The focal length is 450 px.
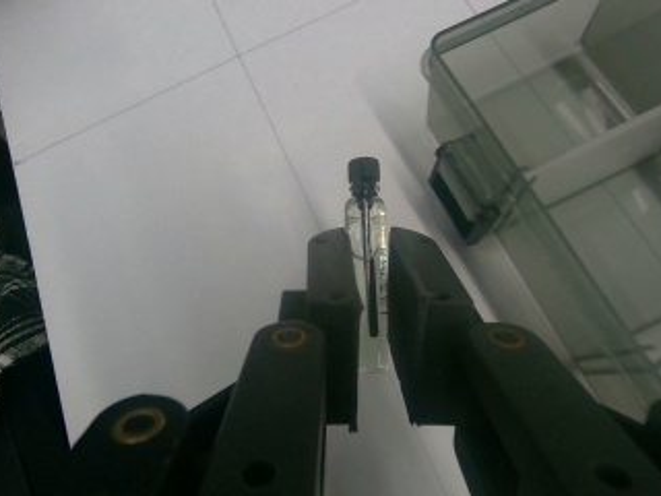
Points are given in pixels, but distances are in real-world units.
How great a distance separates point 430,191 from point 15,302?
0.18 metres

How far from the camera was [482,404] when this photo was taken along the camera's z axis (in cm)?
6.2

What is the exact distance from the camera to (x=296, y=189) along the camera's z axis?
0.542 ft

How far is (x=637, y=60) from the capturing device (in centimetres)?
14.1

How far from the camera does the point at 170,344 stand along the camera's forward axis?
155 mm

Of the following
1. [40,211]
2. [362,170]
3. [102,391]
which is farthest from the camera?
[40,211]

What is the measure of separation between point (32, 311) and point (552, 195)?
0.691ft

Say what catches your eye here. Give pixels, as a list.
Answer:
- small glass vial (366, 222)

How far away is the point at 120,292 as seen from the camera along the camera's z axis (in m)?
0.16

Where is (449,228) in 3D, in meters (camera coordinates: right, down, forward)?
(0.040, -0.007, 0.153)

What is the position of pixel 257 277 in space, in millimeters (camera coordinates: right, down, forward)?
(-26, 10, 158)

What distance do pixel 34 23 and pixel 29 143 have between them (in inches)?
2.56

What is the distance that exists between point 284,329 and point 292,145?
4.42 inches

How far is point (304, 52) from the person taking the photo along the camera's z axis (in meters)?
0.18

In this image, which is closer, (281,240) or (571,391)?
(571,391)

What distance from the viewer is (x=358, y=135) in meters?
0.17

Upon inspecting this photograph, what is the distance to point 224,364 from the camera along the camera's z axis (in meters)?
0.15

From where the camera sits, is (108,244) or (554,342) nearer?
(554,342)
